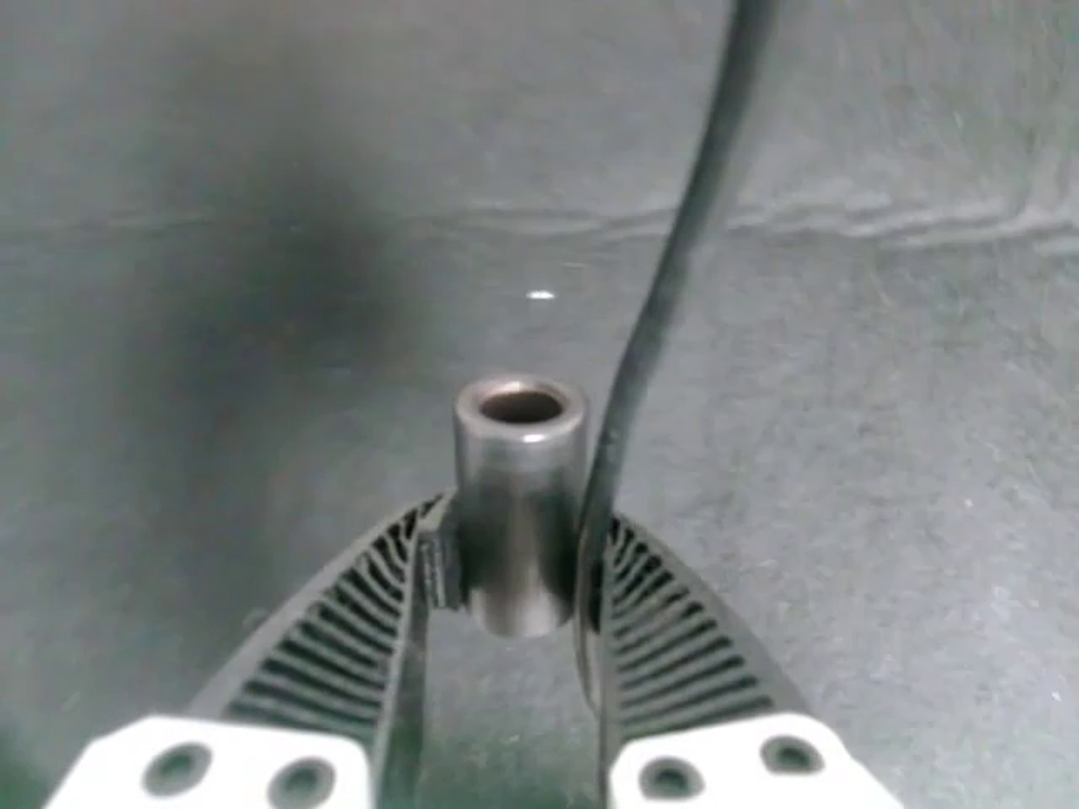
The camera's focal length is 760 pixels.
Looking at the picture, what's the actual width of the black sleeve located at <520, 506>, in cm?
Roughly 2.0 centimeters.
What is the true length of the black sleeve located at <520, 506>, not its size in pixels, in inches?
Roughly 1.7 inches.
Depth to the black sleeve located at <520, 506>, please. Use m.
Roughly 0.113 meters.
